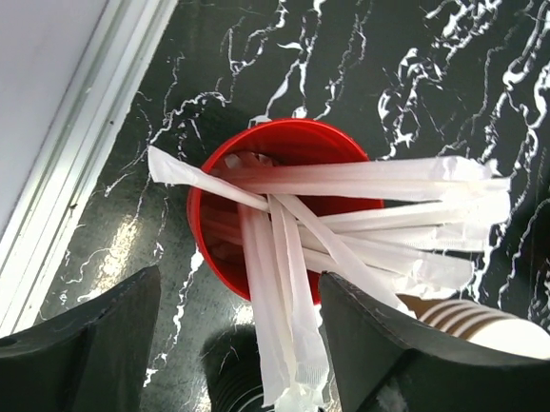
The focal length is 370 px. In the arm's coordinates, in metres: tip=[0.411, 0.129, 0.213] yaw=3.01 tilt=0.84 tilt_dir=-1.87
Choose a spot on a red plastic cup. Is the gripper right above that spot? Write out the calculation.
Red plastic cup: pixel (295, 142)
Spot straight below the gripper: (206, 244)
Error right in the image: about 0.051 m
Error up in the image: about 0.074 m
Image right, in the arm's axes = (cos(yaw), sin(yaw)) = (cos(3.01), sin(3.01)) = (-0.991, 0.131)
Image up, in the arm's axes = (-sin(yaw), cos(yaw)) = (-0.131, -0.991)
Move = error right * image right + error up * image up = 0.051 * (-0.991, 0.131) + 0.074 * (-0.131, -0.991) = (-0.060, -0.067) m
New position = tip + move = (0.411, 0.129) + (-0.060, -0.067) = (0.351, 0.062) m
Distance to move = sqrt((-0.060)^2 + (-0.067)^2) = 0.090 m
Lined up (within 0.02 m)? 0.090 >= 0.02, so no
